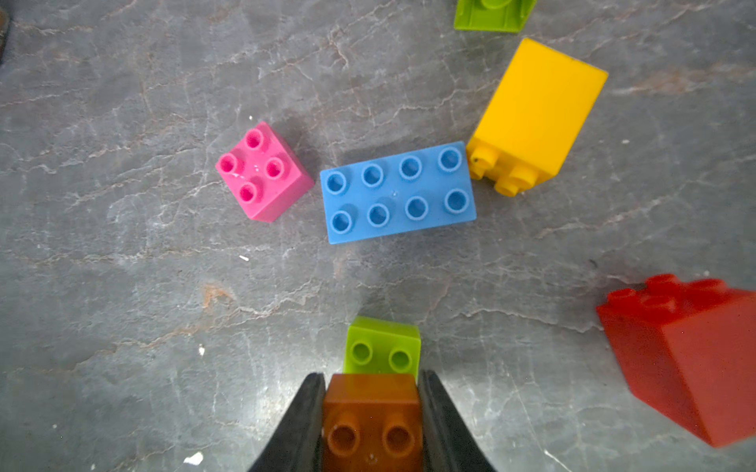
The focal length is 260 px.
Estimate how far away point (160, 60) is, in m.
0.15
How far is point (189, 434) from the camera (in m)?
0.14
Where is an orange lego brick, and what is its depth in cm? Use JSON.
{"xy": [371, 404], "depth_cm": 8.0}
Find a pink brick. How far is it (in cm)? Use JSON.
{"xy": [266, 177], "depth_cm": 12.3}
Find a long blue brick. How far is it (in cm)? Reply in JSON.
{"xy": [405, 192], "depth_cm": 11.4}
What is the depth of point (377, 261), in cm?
13.3
